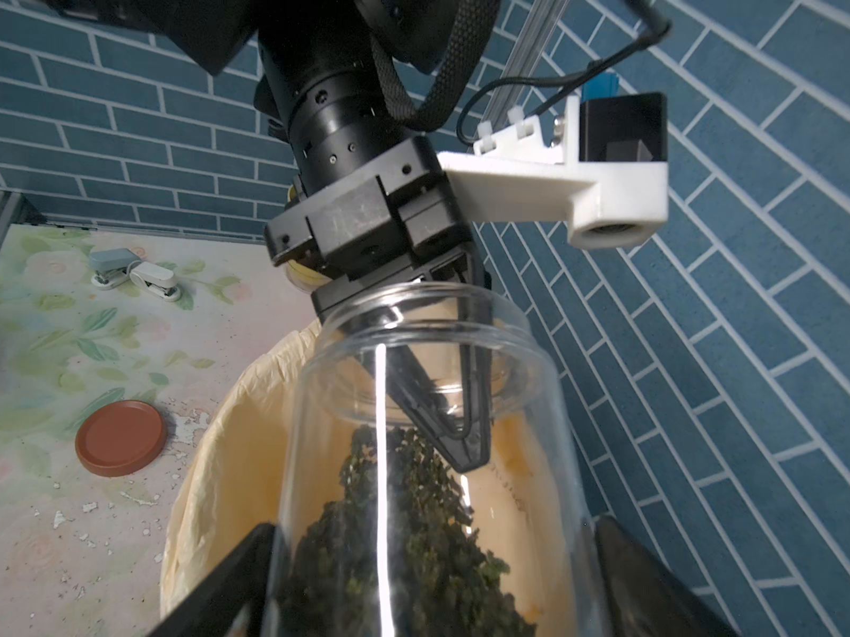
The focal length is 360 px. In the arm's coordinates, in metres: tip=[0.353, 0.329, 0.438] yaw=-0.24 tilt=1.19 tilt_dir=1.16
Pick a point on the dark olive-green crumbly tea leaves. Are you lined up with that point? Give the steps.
Dark olive-green crumbly tea leaves: pixel (407, 530)
Where the gripper would land if it went straight down: (427, 534)
Gap right in the picture ≈ -0.015 m
Gap up in the picture ≈ -0.005 m
Picture right, in the arm's axes = (cos(yaw), sin(yaw)) = (cos(-0.24), sin(-0.24)) = (0.971, -0.238)
Picture up, in the arm's axes = (-sin(yaw), cos(yaw)) = (0.238, 0.971)
Move = gap right × picture right + gap up × picture up = -0.015 × (0.971, -0.238) + (-0.005) × (0.238, 0.971) = (-0.016, -0.001) m
Target = tip + move = (0.353, 0.329) + (-0.016, -0.001) = (0.337, 0.328) m
Distance to move = √((-0.016)² + (-0.001)²) = 0.016 m
Lined up (within 0.02 m)? 0.016 < 0.02, so yes
